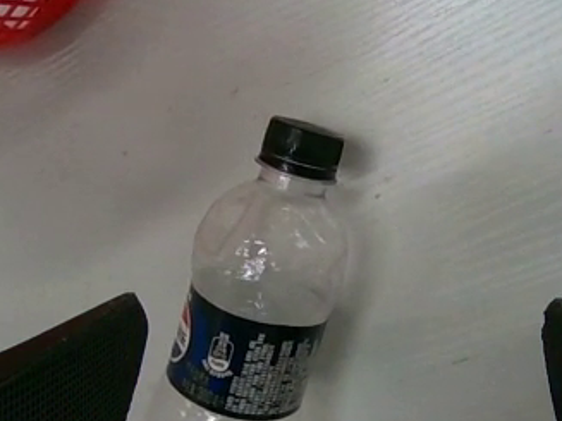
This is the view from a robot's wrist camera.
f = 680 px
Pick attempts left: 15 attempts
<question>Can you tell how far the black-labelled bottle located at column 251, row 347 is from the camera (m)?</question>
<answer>Depth: 0.249 m.</answer>
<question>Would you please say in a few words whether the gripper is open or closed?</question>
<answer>The gripper is open.</answer>
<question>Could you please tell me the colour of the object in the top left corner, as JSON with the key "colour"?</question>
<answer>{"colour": "red"}</answer>
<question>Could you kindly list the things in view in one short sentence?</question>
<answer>I can see a clear plastic bottle with a black cap and a dark label, part of a red object with holes, a pale surface and two black gripper fingers.</answer>
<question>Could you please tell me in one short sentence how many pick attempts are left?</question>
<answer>There are 15 pick attempts left.</answer>
